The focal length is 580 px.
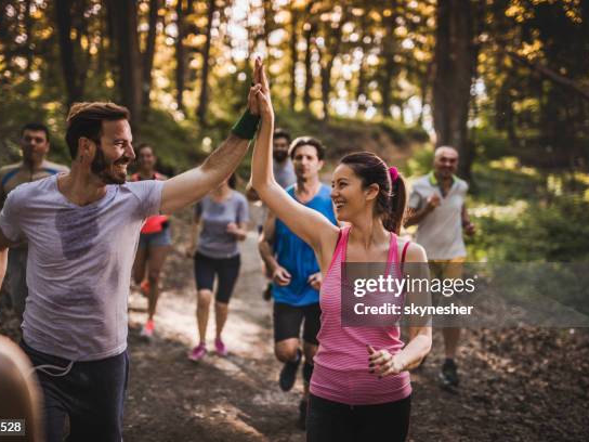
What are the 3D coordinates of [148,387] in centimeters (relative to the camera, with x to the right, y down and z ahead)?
(-166, 189, 662)

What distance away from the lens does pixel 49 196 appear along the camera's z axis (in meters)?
3.11

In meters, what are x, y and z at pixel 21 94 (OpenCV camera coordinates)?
(-6.27, -2.89, 13.26)

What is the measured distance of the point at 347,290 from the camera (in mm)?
3161

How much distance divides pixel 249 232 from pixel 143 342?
30.9ft

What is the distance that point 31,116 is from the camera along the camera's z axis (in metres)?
13.3

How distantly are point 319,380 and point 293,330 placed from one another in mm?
2355

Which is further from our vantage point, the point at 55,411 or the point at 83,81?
the point at 83,81

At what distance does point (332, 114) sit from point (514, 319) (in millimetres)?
31156

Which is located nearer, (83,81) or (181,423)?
(181,423)

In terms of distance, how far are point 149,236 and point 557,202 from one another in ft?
33.5

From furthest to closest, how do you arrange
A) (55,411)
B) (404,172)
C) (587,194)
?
(404,172) → (587,194) → (55,411)

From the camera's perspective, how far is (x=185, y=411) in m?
6.04

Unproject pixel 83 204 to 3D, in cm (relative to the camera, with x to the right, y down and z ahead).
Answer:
(-114, -9, 314)

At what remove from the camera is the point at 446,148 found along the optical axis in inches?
287

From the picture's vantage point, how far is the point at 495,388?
7016 millimetres

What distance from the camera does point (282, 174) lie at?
8.85 metres

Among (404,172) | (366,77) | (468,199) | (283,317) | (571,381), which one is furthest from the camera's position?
(366,77)

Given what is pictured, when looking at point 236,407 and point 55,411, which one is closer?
point 55,411

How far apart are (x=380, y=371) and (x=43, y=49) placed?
1432 cm

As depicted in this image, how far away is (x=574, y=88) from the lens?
869 centimetres

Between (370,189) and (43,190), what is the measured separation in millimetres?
1814

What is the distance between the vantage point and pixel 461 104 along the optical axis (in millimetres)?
14085
